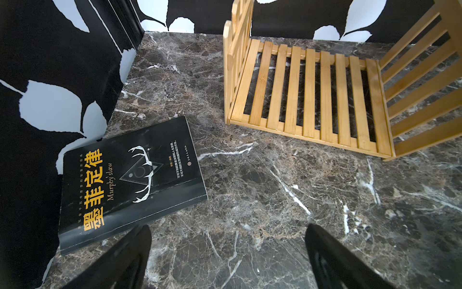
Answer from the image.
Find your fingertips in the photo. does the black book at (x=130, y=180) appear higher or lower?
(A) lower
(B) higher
B
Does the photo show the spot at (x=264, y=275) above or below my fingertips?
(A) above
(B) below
B
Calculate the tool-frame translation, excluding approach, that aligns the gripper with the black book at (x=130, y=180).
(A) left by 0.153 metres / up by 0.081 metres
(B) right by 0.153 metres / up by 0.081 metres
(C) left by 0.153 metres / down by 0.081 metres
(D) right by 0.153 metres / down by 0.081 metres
C
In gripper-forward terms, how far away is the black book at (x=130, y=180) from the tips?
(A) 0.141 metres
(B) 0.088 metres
A
